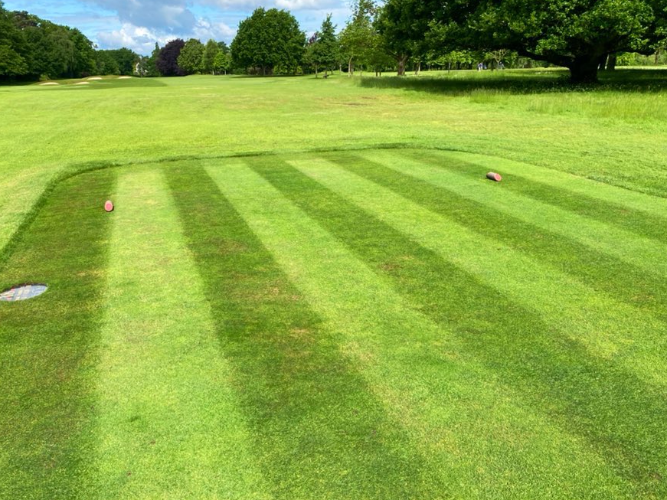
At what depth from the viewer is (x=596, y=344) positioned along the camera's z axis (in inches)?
174

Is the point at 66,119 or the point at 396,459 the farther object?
the point at 66,119

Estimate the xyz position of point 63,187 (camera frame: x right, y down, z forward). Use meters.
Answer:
(-5.73, -1.32, 10.01)

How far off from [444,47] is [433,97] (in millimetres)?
5340

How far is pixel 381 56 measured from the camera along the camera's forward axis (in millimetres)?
59889

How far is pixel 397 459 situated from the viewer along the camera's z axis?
3128mm

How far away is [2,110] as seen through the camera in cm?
2828

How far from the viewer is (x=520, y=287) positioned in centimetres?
548

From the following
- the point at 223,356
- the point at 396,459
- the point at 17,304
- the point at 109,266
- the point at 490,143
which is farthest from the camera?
the point at 490,143

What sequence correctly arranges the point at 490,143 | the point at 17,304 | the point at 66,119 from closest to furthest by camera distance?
the point at 17,304
the point at 490,143
the point at 66,119

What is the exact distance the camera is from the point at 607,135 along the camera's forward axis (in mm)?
15507

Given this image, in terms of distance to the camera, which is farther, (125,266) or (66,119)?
(66,119)

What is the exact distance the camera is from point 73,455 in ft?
10.2

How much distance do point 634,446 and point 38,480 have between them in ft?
12.5

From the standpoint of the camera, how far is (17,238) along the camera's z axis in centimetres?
699

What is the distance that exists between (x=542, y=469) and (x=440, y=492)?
27.4 inches

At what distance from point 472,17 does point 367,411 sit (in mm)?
32459

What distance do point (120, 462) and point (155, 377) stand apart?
904 millimetres

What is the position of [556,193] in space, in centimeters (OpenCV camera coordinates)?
(414, -106, 913)

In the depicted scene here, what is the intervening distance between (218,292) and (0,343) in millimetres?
2097

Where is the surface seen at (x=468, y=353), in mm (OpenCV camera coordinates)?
(1176, 904, 4275)

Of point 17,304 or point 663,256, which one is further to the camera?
point 663,256

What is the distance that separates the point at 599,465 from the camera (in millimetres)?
3102
